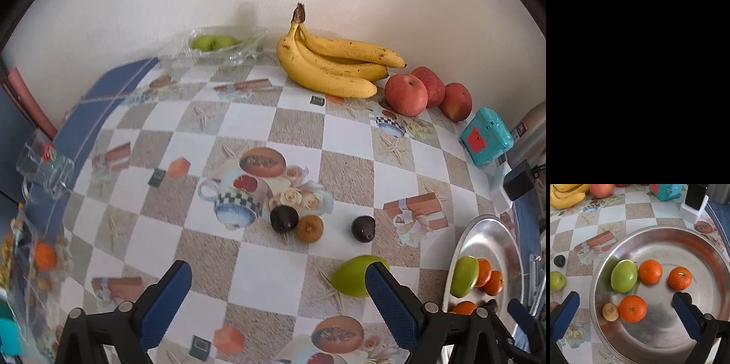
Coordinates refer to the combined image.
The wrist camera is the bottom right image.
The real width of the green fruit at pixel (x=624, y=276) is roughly 3.9 cm.
